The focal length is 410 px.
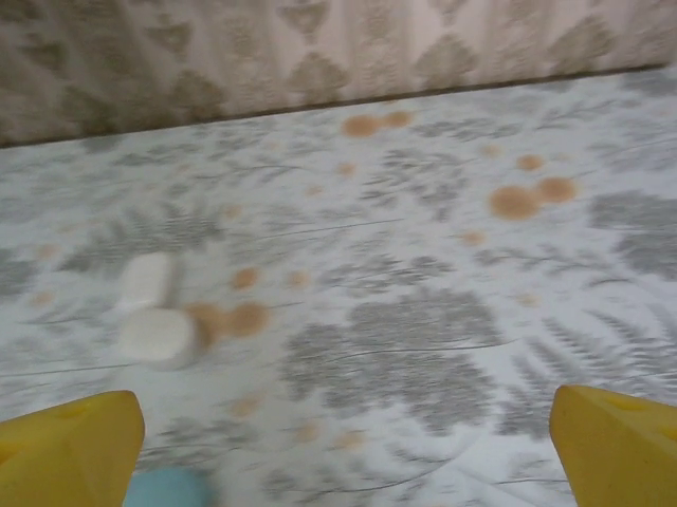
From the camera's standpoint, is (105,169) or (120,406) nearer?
(120,406)

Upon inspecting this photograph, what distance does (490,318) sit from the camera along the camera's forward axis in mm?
294

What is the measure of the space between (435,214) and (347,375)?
0.158 metres

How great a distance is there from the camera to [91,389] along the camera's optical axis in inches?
11.87

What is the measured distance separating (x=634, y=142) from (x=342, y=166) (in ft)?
0.896

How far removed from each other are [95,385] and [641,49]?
0.609 metres

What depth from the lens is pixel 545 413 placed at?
0.826 feet

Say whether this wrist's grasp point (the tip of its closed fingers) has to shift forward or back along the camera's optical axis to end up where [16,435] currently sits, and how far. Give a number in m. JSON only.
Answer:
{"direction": "back", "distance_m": 0.022}

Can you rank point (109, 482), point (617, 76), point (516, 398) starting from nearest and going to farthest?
1. point (109, 482)
2. point (516, 398)
3. point (617, 76)

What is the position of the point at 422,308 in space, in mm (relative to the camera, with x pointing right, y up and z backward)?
(60, -41, -305)

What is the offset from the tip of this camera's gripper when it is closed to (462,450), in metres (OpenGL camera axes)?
(0.071, -0.083, -0.153)

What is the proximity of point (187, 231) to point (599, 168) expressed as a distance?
14.89 inches

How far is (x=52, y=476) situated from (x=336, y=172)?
0.361 meters

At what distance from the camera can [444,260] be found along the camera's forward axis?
1.078 ft

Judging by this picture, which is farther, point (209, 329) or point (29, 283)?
point (29, 283)

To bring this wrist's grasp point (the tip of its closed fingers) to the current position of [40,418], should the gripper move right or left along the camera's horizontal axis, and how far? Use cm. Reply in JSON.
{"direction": "left", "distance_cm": 5.8}

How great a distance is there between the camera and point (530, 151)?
1.273ft

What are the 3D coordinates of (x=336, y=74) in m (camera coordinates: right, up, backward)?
(-0.005, 0.200, -0.459)

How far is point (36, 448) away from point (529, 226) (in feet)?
1.124

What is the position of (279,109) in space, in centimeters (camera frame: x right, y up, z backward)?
(-7.4, 17.2, -49.3)

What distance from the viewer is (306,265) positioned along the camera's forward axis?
34.3 cm

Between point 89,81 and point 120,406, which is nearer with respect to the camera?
point 120,406

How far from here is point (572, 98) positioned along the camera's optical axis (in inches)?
16.80

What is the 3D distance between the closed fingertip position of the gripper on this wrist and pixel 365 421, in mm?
185

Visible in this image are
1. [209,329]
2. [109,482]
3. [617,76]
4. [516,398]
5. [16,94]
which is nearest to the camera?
[109,482]

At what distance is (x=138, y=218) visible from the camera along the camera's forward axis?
40.4 cm

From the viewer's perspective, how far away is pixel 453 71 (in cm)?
45.7
